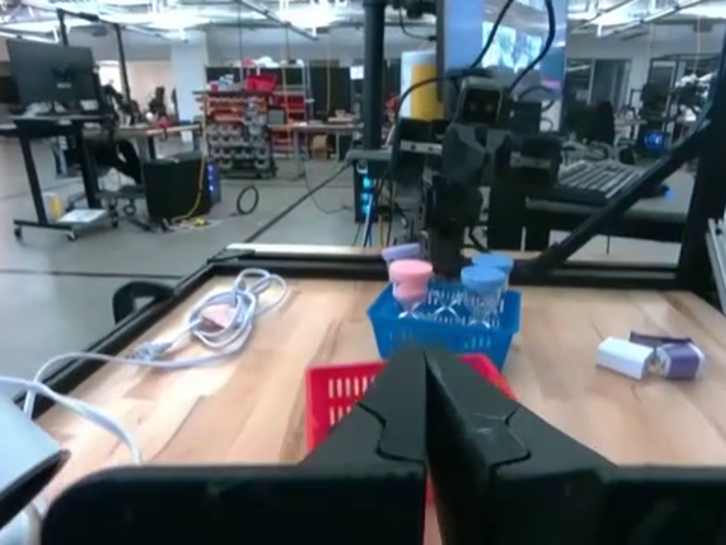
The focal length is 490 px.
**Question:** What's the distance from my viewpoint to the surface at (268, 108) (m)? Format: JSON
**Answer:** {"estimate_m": 5.010}

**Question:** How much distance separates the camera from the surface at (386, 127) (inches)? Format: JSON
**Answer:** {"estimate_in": 46.8}

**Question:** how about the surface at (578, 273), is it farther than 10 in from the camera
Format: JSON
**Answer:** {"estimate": true}

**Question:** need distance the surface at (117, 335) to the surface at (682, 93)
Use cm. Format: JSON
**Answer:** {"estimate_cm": 488.3}

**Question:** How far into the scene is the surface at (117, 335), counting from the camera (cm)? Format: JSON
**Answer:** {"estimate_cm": 54.8}

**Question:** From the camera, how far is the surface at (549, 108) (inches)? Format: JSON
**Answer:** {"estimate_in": 53.3}

